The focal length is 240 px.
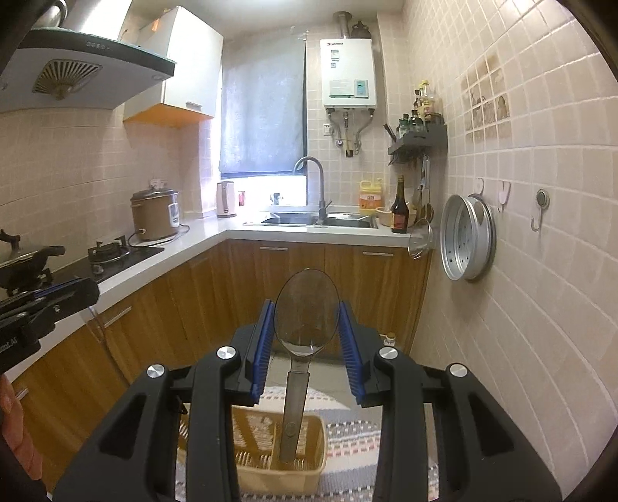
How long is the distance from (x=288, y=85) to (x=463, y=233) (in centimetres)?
146.8

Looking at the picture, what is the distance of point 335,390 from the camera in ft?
3.77

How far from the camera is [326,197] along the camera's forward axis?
5.238ft

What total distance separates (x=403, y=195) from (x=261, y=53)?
59.39 inches

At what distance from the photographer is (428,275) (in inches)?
40.60

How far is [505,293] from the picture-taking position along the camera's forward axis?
40.8 centimetres

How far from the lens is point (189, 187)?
1492mm

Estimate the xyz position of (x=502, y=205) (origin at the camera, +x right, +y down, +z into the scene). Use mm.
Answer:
(473, -112, 429)

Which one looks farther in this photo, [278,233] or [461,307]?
[278,233]

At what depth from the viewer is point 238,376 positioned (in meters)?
0.07

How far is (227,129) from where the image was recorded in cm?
155.0

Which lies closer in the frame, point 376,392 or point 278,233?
point 376,392

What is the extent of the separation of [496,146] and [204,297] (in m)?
1.24

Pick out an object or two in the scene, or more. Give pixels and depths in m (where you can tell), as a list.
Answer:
- striped mat (351,444): 0.269 m
- clear dark plastic rice paddle (307,312)
- basket (309,436): 0.208 m

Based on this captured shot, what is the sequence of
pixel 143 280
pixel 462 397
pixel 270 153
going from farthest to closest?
pixel 270 153 > pixel 143 280 > pixel 462 397

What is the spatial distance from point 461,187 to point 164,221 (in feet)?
4.19

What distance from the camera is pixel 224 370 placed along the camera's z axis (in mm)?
69

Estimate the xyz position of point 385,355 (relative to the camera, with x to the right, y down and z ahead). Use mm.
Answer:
(27, 37, 76)
